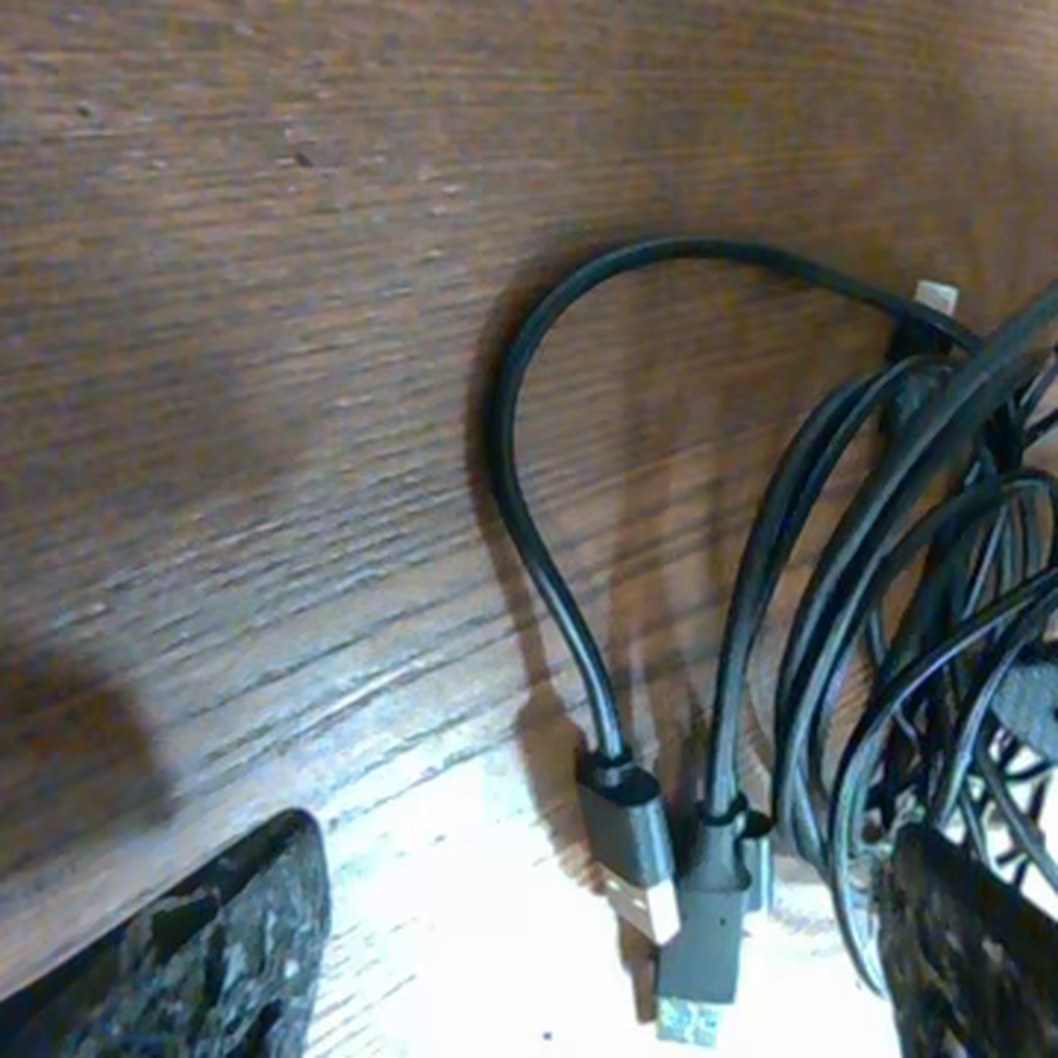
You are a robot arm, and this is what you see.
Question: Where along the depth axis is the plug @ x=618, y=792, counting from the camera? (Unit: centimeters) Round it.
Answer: About 14cm.

